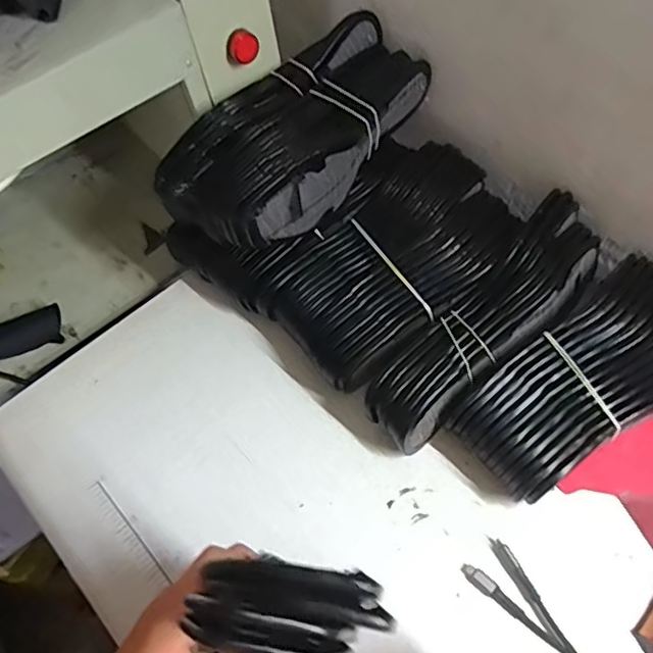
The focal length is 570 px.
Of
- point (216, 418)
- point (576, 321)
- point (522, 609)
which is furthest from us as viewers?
point (216, 418)

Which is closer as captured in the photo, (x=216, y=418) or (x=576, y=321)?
(x=576, y=321)

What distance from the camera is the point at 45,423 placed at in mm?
533

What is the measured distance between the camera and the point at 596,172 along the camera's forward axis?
53.7 centimetres

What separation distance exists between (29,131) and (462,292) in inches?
14.96

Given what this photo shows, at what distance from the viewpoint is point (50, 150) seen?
478 mm

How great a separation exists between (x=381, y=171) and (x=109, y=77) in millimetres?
257

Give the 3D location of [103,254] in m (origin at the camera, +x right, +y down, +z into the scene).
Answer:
(-0.269, -0.087, 0.691)

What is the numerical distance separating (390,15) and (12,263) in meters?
0.507

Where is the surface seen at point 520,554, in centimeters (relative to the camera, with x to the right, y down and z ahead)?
(15.3, 18.0, 45.1)

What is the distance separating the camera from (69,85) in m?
0.454

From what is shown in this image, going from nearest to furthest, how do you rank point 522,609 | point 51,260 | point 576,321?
point 522,609
point 576,321
point 51,260

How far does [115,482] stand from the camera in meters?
0.507

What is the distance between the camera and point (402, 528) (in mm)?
470

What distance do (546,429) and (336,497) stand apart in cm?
18.1

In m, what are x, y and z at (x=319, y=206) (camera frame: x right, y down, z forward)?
(-0.006, -0.107, 0.509)

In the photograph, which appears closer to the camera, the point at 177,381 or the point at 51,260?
the point at 177,381

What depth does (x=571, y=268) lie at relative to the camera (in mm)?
498

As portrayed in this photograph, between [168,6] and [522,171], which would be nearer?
[168,6]

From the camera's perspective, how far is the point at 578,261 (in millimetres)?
507

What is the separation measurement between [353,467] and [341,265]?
18.5 cm

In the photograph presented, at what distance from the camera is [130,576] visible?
46.5 centimetres

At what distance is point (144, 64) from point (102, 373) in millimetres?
287
